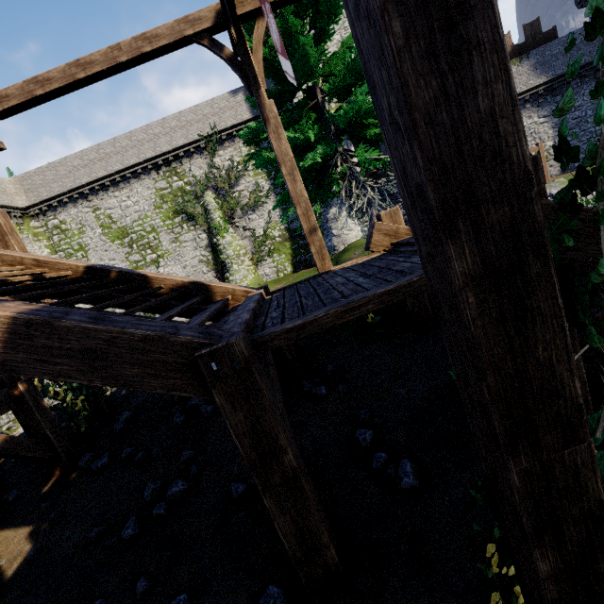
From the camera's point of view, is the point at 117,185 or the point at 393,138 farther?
the point at 117,185

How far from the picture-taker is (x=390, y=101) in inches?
39.5

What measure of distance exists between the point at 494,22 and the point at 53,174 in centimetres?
3485

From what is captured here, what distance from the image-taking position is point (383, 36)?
2.95ft

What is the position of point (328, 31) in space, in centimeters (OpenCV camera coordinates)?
(71, -717, 801)

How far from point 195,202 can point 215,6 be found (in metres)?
23.4

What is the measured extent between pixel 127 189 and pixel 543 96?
36098 millimetres

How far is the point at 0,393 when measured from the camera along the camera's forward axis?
17.4 ft

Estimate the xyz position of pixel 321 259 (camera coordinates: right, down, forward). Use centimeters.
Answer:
(43, -96, 672)

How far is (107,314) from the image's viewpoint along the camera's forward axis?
106 inches

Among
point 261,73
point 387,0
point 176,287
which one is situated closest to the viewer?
point 387,0

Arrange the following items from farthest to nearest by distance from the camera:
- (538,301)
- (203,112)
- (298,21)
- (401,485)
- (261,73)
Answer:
(203,112) > (298,21) > (261,73) > (401,485) > (538,301)

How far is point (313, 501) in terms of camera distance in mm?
2686

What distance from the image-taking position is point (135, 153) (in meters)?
26.0

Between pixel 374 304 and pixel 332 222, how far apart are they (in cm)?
2346

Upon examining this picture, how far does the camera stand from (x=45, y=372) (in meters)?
2.42

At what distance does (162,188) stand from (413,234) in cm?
3061

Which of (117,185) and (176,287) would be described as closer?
(176,287)

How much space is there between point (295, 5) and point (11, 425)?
15.5 m

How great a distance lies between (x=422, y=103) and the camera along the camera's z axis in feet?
3.00

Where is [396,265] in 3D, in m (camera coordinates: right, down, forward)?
(1.15, -0.44, 3.67)

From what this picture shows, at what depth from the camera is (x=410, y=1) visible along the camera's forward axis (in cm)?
86

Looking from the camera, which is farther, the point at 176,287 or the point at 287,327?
the point at 176,287
